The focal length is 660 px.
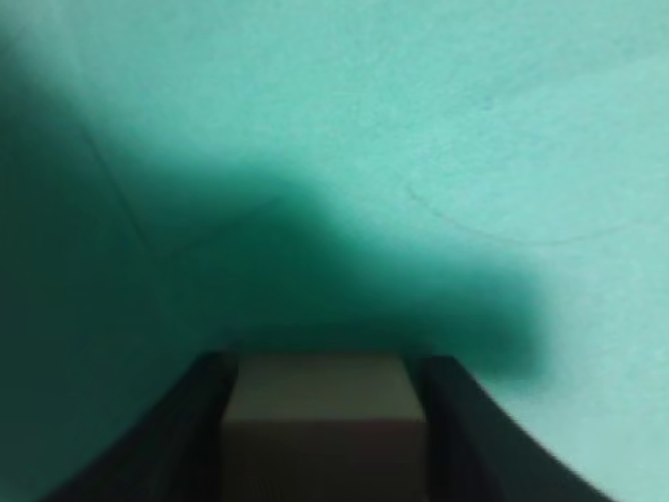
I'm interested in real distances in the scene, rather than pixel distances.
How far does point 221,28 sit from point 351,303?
5.5 centimetres

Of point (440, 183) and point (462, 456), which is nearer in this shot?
point (462, 456)

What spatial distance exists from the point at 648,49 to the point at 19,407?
0.132 m

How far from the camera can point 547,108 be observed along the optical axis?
0.118 m

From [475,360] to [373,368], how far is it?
0.070ft

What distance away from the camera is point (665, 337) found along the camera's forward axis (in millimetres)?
127

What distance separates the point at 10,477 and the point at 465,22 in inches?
4.71

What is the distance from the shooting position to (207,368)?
11.0 cm

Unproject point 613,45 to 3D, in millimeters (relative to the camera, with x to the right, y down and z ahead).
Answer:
(50, -37, 117)

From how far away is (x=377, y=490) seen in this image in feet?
0.325

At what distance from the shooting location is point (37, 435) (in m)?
0.128

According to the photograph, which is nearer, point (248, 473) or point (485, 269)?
point (248, 473)

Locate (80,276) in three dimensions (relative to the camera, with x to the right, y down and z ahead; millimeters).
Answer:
(-47, 5, 123)

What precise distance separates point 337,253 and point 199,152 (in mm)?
31

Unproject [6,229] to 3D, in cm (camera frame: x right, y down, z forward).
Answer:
(-6.0, -0.4, 12.1)

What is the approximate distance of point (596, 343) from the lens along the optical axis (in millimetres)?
127

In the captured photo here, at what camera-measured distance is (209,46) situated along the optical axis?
0.378 feet

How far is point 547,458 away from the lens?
0.086 metres

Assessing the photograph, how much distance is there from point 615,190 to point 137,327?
0.092 m

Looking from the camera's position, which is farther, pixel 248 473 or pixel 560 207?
pixel 560 207

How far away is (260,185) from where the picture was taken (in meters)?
0.120
